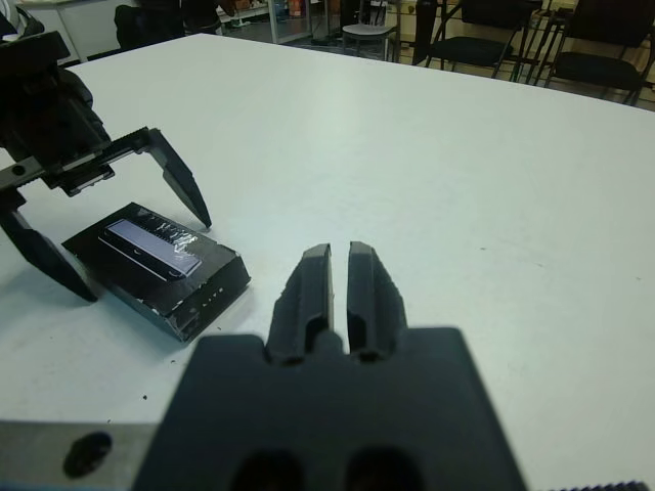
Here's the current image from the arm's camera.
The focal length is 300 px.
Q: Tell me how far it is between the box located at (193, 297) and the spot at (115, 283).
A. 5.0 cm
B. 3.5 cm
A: A
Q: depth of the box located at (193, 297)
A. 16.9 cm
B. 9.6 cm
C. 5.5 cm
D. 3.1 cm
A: A
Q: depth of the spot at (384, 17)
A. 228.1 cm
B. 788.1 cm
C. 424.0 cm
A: A
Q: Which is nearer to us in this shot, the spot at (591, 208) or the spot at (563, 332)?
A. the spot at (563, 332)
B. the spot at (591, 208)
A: A
